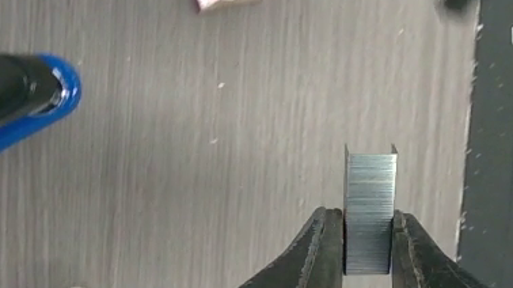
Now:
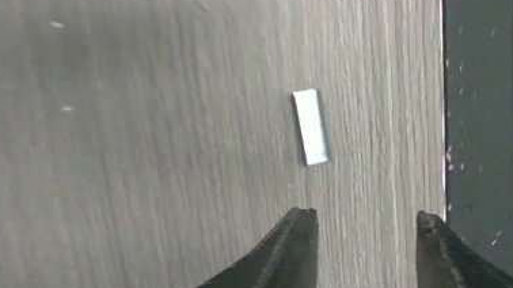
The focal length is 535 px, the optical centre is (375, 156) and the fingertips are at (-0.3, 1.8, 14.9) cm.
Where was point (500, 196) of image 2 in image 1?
[496, 255]
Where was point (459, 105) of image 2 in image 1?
[474, 182]
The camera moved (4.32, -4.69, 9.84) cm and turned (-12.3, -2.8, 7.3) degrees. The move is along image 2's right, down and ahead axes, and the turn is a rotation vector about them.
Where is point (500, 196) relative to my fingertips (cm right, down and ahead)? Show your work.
Match in image 1: (496, 255)
Lens distortion: small
Corrected for the turn = (496, 255) rotated by (12.3, 2.8, -7.3) degrees = (526, 122)
Disparity in y = 122 - 196 = -74 px
Pixels from centre = 122 - 156 = -34 px
Depth = (focal length × move down - pixels from centre × move ahead) / disparity = (535 × (-4.69) - (-34) × 9.84) / (-74) = (-2509.15 - (-334.56)) / (-74) = -2174.59 / (-74) = 29.4 cm
Right of the camera = (x - centre x) × depth / focal length = (500 - 375) × 29.4 / 535 = 6.9 cm
Down from the camera = (y - centre y) × depth / focal length = (196 - 156) × 29.4 / 535 = 2.2 cm
Offset = (right, down, depth) - fingertips = (6.9, 2.2, 29.4) - (-0.3, 1.8, 14.9) = (7.2, 0.4, 14.5) cm
Between the fingers? no
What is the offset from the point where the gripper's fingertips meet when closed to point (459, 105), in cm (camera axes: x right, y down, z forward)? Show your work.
Match in image 1: (474, 182)
Lens distortion: small
Corrected for the turn = (474, 182) rotated by (12.3, 2.8, -7.3) degrees = (498, 51)
Disparity in y = 51 - 105 = -54 px
Pixels from centre = 51 - 156 = -105 px
Depth = (focal length × move down - pixels from centre × move ahead) / disparity = (535 × (-4.69) - (-105) × 9.84) / (-54) = (-2509.15 - (-1033.2)) / (-54) = -1475.95 / (-54) = 27.3 cm
Right of the camera = (x - centre x) × depth / focal length = (459 - 375) × 27.3 / 535 = 4.3 cm
Down from the camera = (y - centre y) × depth / focal length = (105 - 156) × 27.3 / 535 = -2.6 cm
Offset = (right, down, depth) - fingertips = (4.3, -2.6, 27.3) - (-0.3, 1.8, 14.9) = (4.6, -4.4, 12.4) cm
Between the fingers? no
